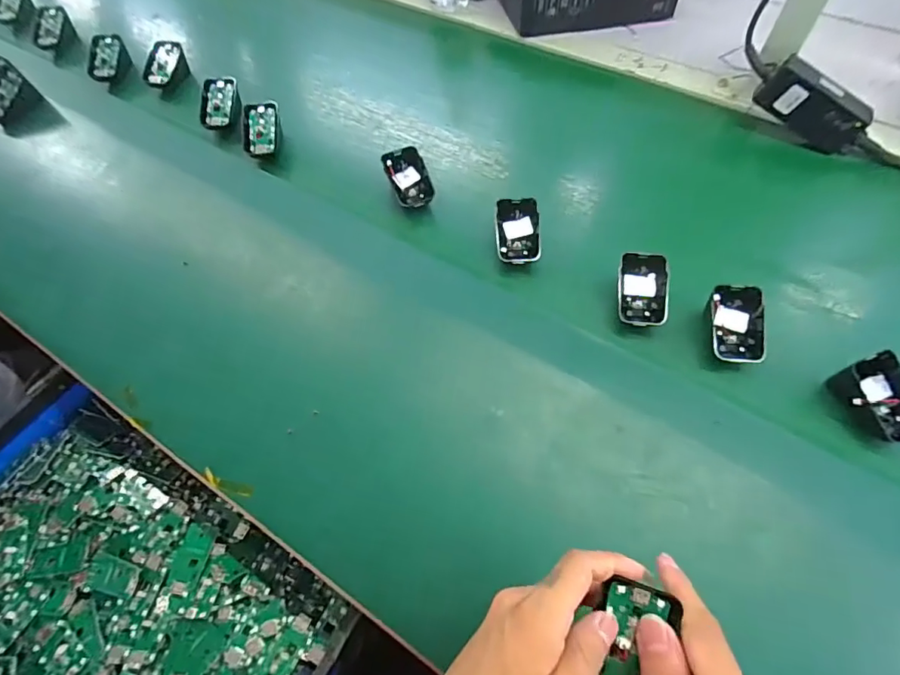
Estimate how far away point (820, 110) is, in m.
0.533
